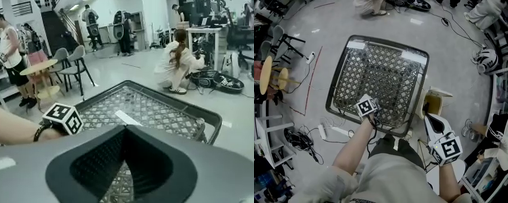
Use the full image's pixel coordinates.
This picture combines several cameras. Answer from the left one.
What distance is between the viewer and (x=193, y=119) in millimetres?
491

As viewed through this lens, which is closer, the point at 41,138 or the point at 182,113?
the point at 41,138

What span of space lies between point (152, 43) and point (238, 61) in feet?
8.885

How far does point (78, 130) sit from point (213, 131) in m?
0.445

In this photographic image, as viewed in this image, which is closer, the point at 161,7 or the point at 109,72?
the point at 109,72

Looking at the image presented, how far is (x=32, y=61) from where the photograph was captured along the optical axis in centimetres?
252.6

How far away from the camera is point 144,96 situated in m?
0.689

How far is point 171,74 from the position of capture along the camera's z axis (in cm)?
151.6

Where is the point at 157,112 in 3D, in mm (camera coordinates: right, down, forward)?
(135, 53, 571)

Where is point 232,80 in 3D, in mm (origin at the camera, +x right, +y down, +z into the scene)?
(1439, -196, 1393)

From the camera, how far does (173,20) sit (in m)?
3.842

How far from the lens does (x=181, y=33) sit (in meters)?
1.314

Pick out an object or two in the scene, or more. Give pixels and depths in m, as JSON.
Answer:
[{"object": "table", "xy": [39, 68], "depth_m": 1.495}]

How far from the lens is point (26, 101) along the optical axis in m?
2.233

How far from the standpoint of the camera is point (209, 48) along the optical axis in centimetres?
239.9

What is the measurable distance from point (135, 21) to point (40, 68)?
3230 millimetres

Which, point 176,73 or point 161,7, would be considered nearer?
point 176,73

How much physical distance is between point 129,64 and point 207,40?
2.057 meters
